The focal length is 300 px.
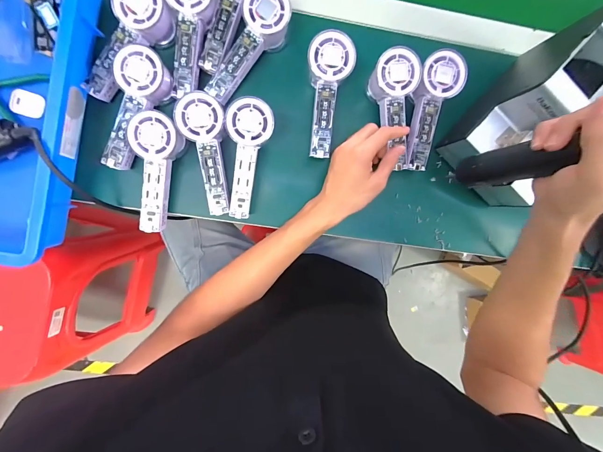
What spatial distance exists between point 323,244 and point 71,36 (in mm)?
481

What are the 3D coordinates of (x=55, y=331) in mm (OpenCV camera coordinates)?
(-556, 238, 689)

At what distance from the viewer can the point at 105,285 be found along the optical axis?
121.0 cm

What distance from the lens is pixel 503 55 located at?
18.01 inches

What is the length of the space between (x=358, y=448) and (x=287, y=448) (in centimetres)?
4.6

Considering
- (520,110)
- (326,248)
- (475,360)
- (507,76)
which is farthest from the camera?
(326,248)

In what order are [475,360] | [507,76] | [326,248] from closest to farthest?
1. [475,360]
2. [507,76]
3. [326,248]

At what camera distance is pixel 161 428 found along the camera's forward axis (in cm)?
21.9

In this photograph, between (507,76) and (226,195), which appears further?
(507,76)

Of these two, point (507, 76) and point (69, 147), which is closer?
point (69, 147)

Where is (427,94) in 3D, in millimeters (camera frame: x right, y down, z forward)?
(164, -172, 398)

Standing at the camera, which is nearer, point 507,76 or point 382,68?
point 382,68

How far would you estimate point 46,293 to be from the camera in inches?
25.77

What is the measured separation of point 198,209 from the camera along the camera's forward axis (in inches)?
17.44

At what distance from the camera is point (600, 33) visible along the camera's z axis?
309 millimetres

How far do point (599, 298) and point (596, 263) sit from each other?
0.98m

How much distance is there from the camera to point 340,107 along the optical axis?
50.1 centimetres

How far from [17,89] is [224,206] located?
0.31 meters

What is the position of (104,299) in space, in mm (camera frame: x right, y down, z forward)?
(-788, 292, 1216)

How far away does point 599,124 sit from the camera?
0.21m

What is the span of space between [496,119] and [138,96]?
43.8cm

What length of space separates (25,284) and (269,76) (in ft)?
2.19

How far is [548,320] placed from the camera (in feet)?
1.01
